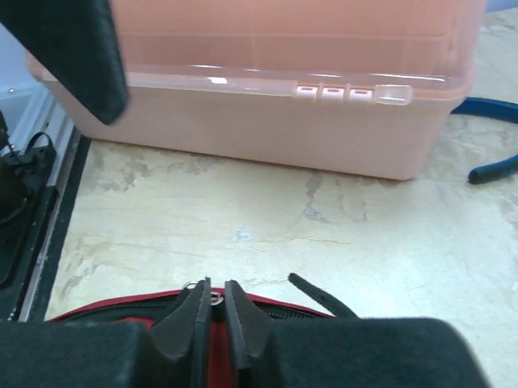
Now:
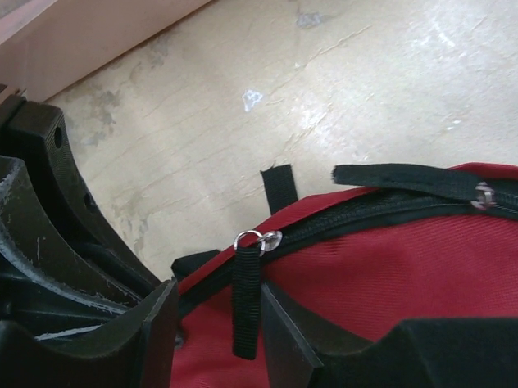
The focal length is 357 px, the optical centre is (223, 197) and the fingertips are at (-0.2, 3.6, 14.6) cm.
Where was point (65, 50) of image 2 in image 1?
[143, 119]
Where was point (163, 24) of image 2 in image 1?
[217, 152]
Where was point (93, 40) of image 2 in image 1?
[166, 127]
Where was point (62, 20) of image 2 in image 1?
[160, 101]
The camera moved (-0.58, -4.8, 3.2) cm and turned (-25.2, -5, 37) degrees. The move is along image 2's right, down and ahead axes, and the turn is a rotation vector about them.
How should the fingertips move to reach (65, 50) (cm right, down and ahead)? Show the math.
In image 1: (143, 119)
Lens distortion: small
With the camera's turn undone = (143, 119) rotated by (25.2, 5, -37) degrees = (73, 12)
Parallax in y = 12 − 50 = -38 px
Pixels from centre = 12 − 197 = -185 px
Depth = (focal length × move down − pixels from centre × move ahead) / parallax = (357 × (-4.8) − (-185) × 3.2) / (-38) = (-1713.6 − (-592)) / (-38) = -1121.6 / (-38) = 29.5 cm
Right of the camera ≈ -13.2 cm
Down from the camera ≈ -12.3 cm
Offset = (right, down, depth) − fingertips = (-13.2, -12.3, 29.5) − (-0.2, 3.6, 14.6) = (-13.0, -15.9, 14.9) cm
If I closed now, would that point be between the fingertips? no
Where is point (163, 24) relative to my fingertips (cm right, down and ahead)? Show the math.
In image 1: (217, 152)
Lens distortion: small
With the camera's turn undone = (217, 152) rotated by (25.2, 5, -37) degrees = (163, -11)
Parallax in y = -11 − 24 = -35 px
Pixels from centre = -11 − 197 = -208 px
Depth = (focal length × move down − pixels from centre × move ahead) / parallax = (357 × (-4.8) − (-208) × 3.2) / (-35) = (-1713.6 − (-665.6)) / (-35) = -1048 / (-35) = 29.9 cm
Right of the camera ≈ -5.0 cm
Down from the camera ≈ -14.7 cm
Offset = (right, down, depth) − fingertips = (-5.0, -14.7, 29.9) − (-0.2, 3.6, 14.6) = (-4.8, -18.3, 15.3) cm
If I closed now, would that point be between the fingertips? no
